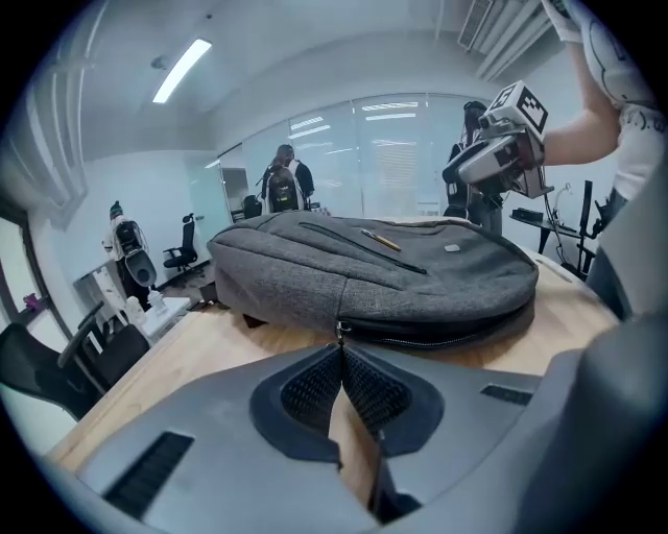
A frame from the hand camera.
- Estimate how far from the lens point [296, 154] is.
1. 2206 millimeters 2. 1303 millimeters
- 1.
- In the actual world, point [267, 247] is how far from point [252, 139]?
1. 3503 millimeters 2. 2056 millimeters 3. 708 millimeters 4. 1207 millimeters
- 1.
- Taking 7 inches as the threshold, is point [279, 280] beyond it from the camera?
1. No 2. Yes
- 1.
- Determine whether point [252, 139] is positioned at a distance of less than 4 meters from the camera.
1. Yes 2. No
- 1.
